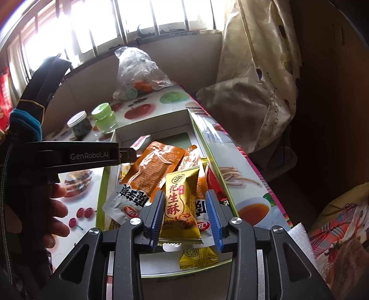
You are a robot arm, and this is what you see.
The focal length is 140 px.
Determine whether the box at pixel [152, 122] is located at a distance greater than 6 inches from the camera. -> yes
Determine whether the yellow peanut-crisp packet at pixel [182, 205] is located at a distance greater than 2 inches from the camera. -> yes
Determine whether the silver packet at pixel [129, 201] is located at a distance greater than 4 inches from the camera. -> yes
Determine whether the surface at [155, 42] is located at a distance greater than 30 inches from the camera. -> no
Determine whether the surface at [243, 207] is located at a distance greater than 3 inches from the camera. -> yes
Determine whether the surface at [182, 238] is located at a distance greater than 8 inches from the camera. -> no
